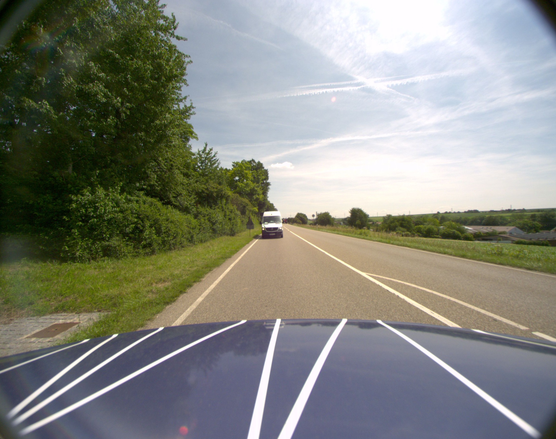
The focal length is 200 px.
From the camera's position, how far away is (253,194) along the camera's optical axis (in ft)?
158

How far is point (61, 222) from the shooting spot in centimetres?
656

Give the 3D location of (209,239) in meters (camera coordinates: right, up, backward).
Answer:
(-5.19, -1.36, -14.54)

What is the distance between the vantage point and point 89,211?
6.58 metres

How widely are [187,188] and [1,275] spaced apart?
1103cm

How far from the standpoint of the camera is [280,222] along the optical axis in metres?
20.4

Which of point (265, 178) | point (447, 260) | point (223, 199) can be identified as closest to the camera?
point (447, 260)

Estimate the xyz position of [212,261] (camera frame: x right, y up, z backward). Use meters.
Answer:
(-2.78, -1.66, -8.09)

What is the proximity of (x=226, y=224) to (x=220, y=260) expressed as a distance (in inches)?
460

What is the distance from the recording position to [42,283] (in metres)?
4.84

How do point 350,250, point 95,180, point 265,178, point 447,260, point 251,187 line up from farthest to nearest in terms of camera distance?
point 265,178 → point 251,187 → point 350,250 → point 447,260 → point 95,180

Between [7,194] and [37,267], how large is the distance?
4871 mm

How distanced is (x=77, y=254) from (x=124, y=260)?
4.42ft

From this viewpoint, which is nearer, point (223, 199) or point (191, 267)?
point (191, 267)

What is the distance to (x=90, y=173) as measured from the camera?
7.08 m

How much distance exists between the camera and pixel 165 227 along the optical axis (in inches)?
376

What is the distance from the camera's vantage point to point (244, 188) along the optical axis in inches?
1697

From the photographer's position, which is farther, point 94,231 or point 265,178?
point 265,178

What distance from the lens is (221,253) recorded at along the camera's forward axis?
32.8 ft

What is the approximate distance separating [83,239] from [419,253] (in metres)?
14.2

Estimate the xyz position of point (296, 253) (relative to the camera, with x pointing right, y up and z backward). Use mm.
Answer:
(887, -1621, -9898)

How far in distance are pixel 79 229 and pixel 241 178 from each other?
42.5m

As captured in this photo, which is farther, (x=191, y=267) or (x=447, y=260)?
(x=447, y=260)
